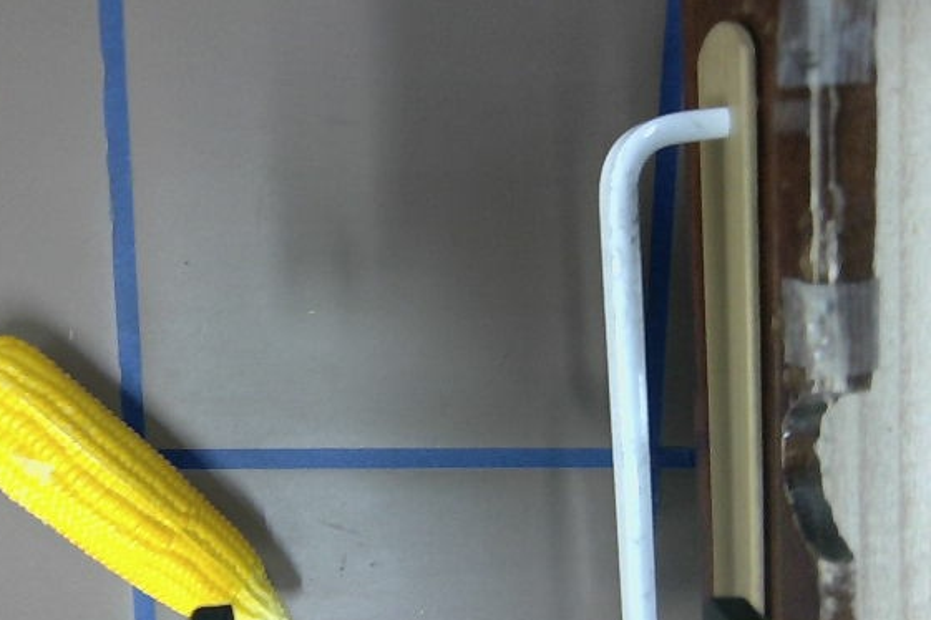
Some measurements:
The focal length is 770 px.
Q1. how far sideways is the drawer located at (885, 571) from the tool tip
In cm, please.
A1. 10.3 cm to the right, approximately.

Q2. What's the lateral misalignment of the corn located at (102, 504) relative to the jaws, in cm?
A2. That's 13.7 cm to the left.

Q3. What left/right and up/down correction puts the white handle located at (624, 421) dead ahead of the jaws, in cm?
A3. 4.8 cm to the right and 3.0 cm up.

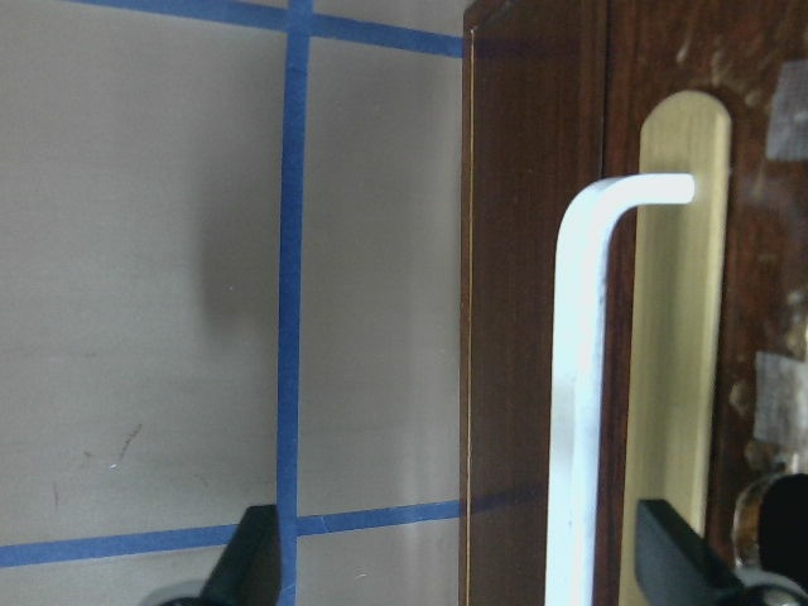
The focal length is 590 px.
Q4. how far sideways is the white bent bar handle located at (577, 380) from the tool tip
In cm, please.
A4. 3.1 cm to the right, approximately.

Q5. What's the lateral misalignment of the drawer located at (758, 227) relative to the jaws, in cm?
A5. That's 6.6 cm to the right.

